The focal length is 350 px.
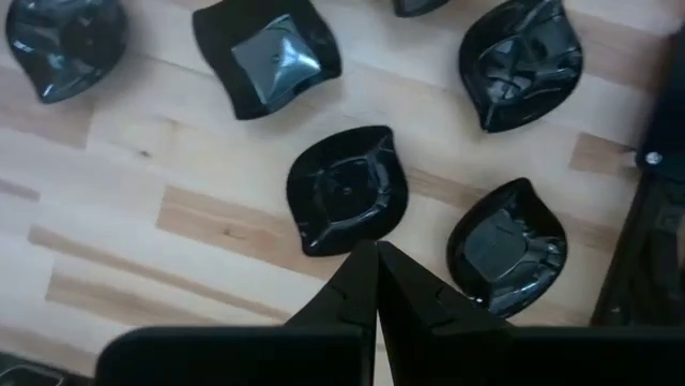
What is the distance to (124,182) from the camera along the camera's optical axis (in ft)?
0.964

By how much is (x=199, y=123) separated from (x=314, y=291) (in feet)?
0.551

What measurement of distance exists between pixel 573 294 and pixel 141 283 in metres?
0.368

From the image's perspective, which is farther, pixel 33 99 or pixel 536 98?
pixel 33 99

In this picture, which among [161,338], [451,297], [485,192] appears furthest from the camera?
[485,192]

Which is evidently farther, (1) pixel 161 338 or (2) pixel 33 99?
(2) pixel 33 99

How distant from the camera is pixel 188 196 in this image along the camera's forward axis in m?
0.294

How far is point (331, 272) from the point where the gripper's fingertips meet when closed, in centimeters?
19.5

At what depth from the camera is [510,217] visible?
0.269 metres

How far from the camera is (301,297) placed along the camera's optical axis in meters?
0.300

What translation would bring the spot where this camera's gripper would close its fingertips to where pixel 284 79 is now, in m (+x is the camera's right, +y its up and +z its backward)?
(-0.052, 0.100, -0.140)

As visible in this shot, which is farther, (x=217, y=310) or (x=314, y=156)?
(x=217, y=310)

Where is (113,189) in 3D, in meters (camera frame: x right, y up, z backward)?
(-0.193, 0.005, -0.295)

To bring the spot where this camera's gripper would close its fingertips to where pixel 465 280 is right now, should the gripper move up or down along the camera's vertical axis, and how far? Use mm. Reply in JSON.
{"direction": "down", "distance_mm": 48}

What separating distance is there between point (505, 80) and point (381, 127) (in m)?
0.096

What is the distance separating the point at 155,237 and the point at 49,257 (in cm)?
9.8

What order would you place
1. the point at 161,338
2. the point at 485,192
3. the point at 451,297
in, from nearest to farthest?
the point at 161,338 → the point at 451,297 → the point at 485,192

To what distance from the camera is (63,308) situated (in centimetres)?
30.7

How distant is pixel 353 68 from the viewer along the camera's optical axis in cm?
27.9

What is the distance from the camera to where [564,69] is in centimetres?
25.5

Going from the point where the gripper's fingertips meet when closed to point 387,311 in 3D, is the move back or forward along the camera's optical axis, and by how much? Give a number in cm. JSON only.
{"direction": "back", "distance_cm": 2.1}

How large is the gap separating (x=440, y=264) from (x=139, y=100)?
0.283 metres

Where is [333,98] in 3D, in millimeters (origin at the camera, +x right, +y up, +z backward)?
(-8, 78, -282)

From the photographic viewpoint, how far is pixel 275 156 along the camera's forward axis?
0.288m

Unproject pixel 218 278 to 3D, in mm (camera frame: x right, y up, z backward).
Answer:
(-106, -71, -300)

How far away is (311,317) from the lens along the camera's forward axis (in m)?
0.062
